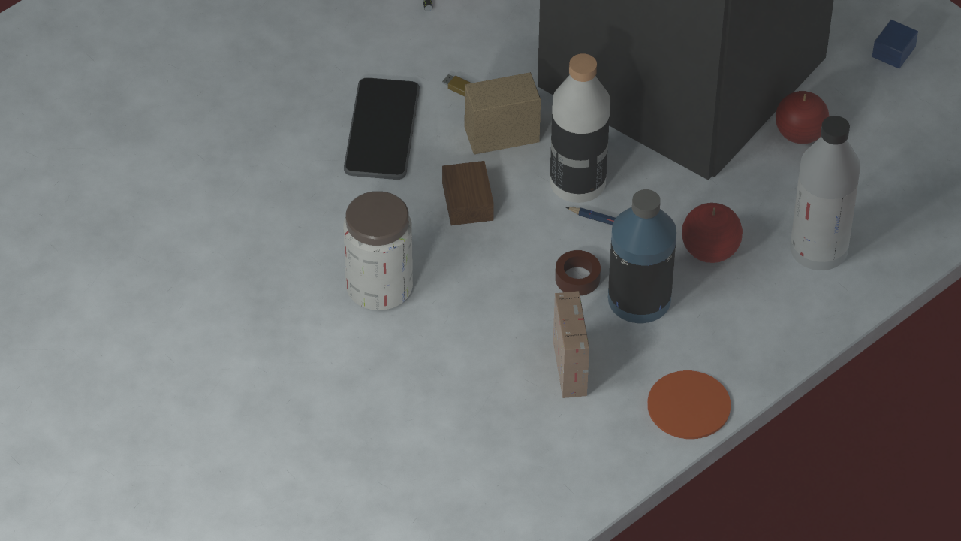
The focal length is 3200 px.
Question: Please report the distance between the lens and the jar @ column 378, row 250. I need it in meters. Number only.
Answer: 3.44

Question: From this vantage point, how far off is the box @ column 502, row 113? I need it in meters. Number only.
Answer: 3.63

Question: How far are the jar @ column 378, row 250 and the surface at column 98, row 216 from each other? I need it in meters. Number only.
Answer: 0.36

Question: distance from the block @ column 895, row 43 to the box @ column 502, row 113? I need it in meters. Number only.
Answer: 0.48

